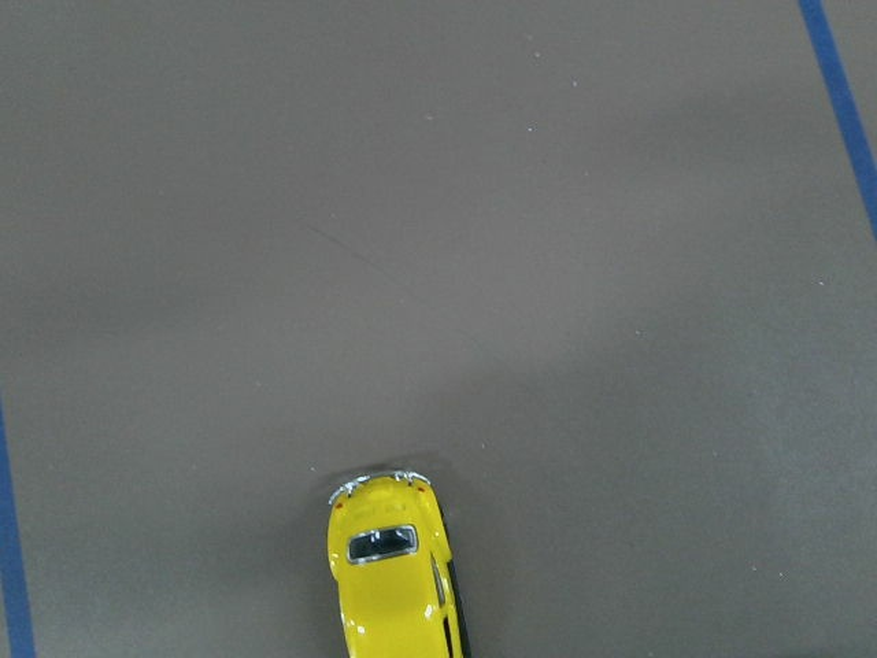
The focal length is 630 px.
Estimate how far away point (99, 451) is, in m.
0.274
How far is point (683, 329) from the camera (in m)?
0.270
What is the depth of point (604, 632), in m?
0.257
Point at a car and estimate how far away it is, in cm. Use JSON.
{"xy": [391, 558], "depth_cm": 23.1}
